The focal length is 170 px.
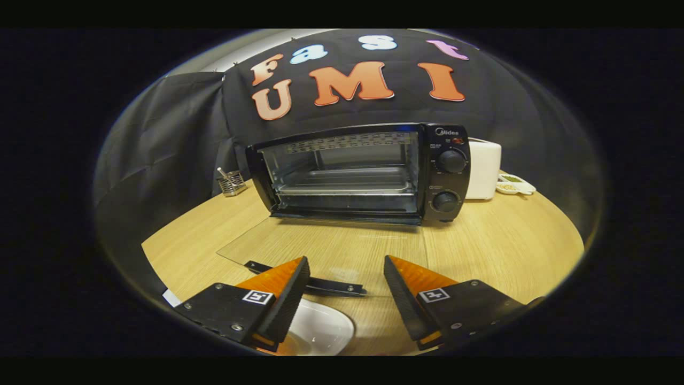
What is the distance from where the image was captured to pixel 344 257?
245 mm

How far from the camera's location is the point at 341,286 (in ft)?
0.495

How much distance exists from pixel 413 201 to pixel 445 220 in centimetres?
7.2

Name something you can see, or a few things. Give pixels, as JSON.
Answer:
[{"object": "toaster oven", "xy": [358, 174]}, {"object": "white dish", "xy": [320, 331]}]

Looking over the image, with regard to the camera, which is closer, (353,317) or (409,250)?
(353,317)

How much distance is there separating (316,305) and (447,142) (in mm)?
273

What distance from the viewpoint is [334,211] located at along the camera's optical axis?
1.049 ft

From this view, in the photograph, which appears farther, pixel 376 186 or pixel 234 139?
pixel 234 139

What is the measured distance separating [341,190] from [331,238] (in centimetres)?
9.7

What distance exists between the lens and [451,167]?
199 mm

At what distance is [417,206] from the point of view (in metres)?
0.260

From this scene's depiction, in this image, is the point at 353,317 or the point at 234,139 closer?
the point at 353,317

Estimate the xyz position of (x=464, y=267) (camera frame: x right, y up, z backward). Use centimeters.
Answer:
(15.3, -10.3, -17.7)

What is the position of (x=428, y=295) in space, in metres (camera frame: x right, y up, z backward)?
(0.039, -0.054, -0.067)

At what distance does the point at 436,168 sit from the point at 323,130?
17.5 cm

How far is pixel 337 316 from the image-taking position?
0.141 metres

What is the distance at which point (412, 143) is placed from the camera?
0.745 feet

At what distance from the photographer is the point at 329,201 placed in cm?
32.8
